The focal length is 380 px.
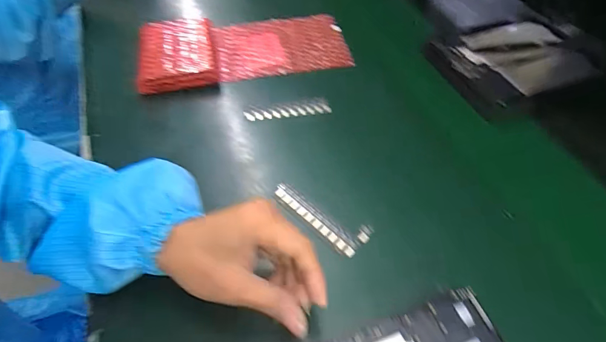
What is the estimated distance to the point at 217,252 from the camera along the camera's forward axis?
9.85 inches

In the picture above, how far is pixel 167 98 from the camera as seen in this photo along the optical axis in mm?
478

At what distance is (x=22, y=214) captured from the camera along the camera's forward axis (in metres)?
0.309

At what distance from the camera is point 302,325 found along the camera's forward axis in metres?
0.249

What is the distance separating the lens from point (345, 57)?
20.19 inches

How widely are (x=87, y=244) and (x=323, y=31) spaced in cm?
41.7

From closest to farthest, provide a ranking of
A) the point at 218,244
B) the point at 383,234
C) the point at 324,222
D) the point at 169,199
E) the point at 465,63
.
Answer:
the point at 218,244 → the point at 169,199 → the point at 324,222 → the point at 465,63 → the point at 383,234

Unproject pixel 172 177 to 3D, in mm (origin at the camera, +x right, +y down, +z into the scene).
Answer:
(-102, 5, 297)

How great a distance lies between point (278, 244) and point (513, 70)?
410 millimetres

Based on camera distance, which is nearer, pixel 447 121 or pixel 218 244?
pixel 218 244

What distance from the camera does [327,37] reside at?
1.758 ft

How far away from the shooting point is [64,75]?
27.87 inches

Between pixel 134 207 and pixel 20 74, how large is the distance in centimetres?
58.9

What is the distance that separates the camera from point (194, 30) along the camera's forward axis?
1.751 feet

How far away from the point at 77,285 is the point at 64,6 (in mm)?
475

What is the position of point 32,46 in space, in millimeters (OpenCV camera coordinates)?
(-376, -173, 535)

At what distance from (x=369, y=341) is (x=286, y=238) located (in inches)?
4.06

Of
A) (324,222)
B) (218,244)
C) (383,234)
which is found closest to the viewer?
(218,244)

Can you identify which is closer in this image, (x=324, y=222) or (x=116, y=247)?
(x=116, y=247)

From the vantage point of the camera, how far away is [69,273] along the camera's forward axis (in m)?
0.278

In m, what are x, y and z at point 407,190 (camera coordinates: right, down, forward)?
(0.170, 0.032, 0.611)

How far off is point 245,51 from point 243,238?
34.3cm

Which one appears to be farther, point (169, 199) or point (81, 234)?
point (169, 199)
